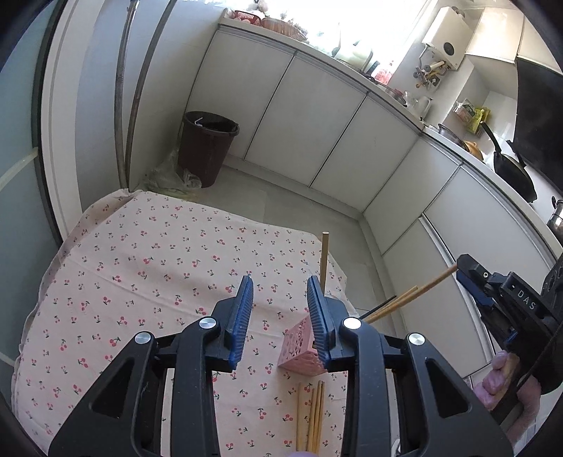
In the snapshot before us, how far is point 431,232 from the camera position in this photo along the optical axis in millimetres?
781

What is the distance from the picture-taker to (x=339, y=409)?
26.6 cm

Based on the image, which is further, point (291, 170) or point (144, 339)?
point (291, 170)

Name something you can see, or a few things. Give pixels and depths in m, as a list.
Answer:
- pink perforated holder (299, 347): 0.266 m
- cherry-print tablecloth (140, 274): 0.301 m
- brown waste bin (208, 147): 0.793 m

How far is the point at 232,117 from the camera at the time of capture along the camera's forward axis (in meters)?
0.96

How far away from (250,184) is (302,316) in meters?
0.91

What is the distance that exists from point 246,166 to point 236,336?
1.17 metres

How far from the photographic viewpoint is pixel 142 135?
631 mm

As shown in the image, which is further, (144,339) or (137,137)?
(137,137)

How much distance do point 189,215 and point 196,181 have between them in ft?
1.52

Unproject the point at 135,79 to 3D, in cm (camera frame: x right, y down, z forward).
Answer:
(-40.1, -41.6, 38.7)

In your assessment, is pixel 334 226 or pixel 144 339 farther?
pixel 334 226

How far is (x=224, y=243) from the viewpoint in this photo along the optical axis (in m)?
0.43

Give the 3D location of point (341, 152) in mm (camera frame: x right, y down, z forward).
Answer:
(323, -415, 1090)

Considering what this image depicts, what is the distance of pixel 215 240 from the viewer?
0.42 metres

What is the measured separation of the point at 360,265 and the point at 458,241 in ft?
1.77

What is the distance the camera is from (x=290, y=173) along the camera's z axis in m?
1.19

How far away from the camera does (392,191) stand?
43.93 inches
